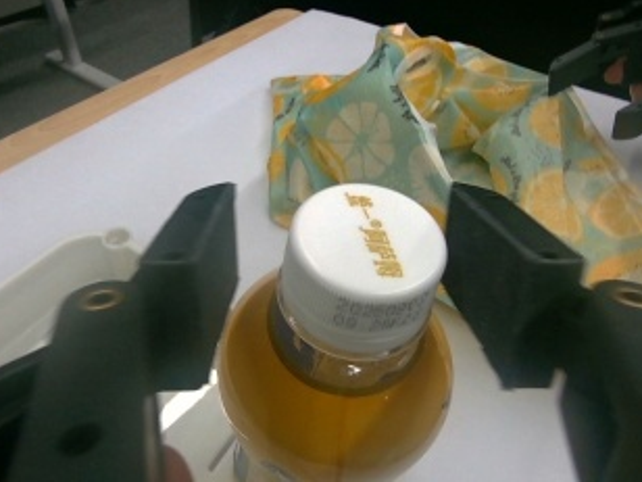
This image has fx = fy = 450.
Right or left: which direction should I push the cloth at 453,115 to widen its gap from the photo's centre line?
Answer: Right.
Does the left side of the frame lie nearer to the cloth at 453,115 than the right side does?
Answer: No.
